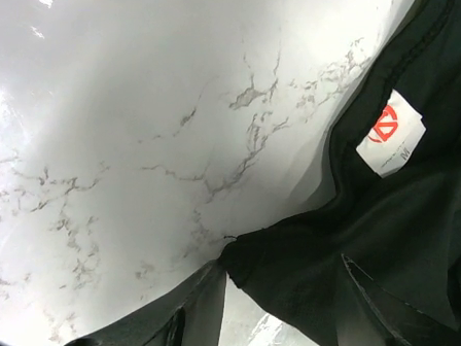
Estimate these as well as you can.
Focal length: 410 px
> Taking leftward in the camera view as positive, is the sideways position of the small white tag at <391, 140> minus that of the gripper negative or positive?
negative
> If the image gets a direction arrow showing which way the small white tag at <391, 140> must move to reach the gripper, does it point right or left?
left
